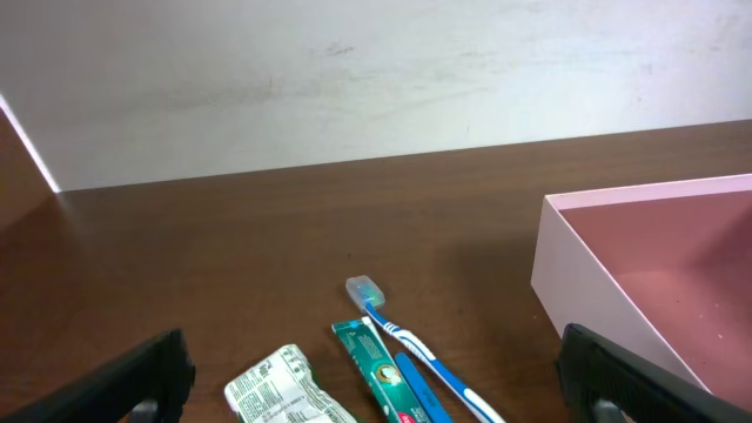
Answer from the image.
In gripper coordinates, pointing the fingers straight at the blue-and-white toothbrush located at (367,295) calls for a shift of 0.3 inches to the left and 5.5 inches down.
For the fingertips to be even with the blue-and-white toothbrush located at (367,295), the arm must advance 7.7 inches.
